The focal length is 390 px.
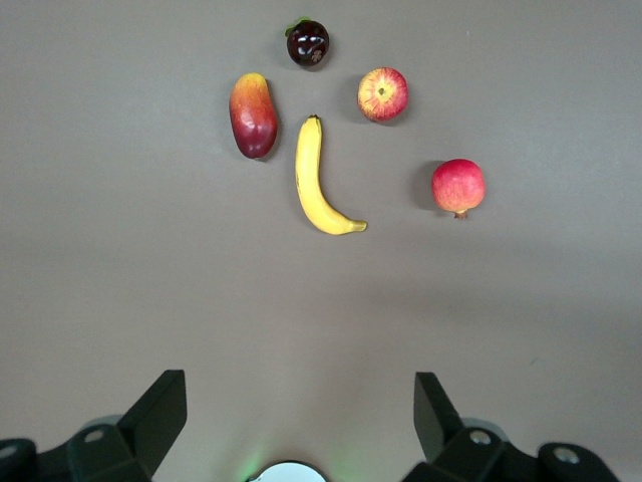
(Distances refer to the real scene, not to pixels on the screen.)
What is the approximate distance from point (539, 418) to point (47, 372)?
894 mm

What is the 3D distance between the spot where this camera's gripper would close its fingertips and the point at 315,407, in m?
0.583

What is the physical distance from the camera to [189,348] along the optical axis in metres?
0.689

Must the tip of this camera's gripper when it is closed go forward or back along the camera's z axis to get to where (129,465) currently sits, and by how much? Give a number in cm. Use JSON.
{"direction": "back", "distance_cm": 7.9}

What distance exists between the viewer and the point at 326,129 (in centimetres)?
60.7

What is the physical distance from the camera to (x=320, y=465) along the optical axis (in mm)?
724

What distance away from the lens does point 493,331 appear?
0.656 m

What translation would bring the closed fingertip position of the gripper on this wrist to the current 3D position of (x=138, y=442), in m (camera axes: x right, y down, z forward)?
(-0.045, -0.004, -0.050)

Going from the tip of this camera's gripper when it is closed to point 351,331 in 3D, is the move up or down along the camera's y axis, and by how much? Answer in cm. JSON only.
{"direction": "down", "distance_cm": 8.7}

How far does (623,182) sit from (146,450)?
2.376 feet

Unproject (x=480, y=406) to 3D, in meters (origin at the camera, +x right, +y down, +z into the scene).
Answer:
(0.278, 0.285, 0.684)

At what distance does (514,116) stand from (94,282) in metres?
0.742

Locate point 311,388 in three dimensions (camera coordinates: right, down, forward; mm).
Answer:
(-23, 255, 693)

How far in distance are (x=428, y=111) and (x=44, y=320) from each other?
2.459 feet

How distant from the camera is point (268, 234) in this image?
2.110 feet

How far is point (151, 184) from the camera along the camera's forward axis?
2.083ft

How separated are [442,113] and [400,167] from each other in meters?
0.101

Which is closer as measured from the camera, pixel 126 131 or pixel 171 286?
pixel 126 131

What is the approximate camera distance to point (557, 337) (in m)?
0.652

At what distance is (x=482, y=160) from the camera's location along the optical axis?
0.603 metres

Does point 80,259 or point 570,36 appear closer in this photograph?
point 570,36

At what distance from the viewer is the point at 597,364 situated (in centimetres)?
65.8

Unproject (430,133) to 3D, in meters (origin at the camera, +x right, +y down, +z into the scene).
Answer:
(0.165, -0.174, 0.600)

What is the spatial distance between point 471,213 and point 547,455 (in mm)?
562

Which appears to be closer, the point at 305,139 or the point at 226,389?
the point at 305,139
